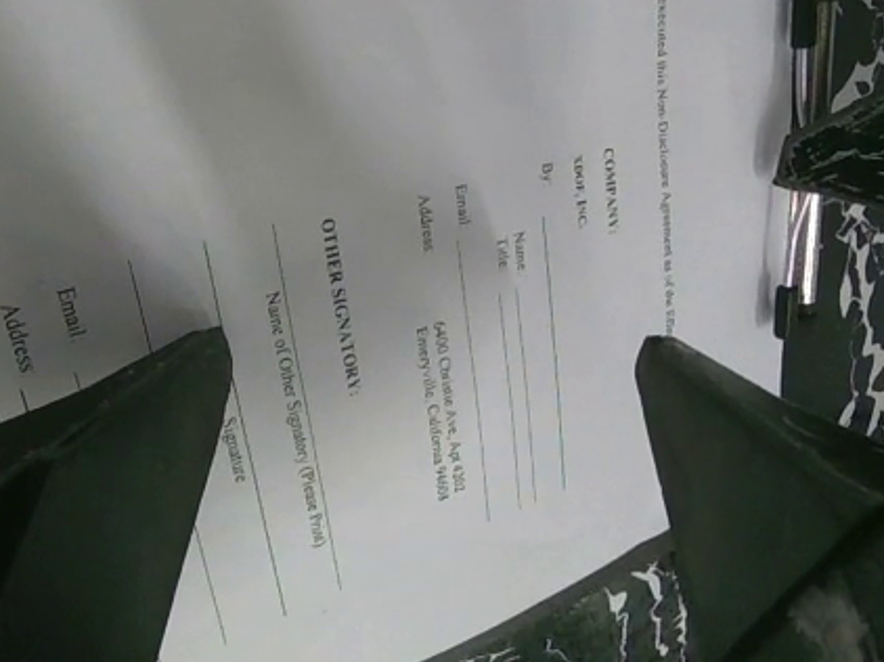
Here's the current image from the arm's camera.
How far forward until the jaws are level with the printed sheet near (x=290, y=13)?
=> 43 millimeters
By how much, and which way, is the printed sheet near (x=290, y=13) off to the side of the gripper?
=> left: 24 millimeters
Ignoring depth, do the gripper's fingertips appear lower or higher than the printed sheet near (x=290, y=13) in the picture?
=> lower
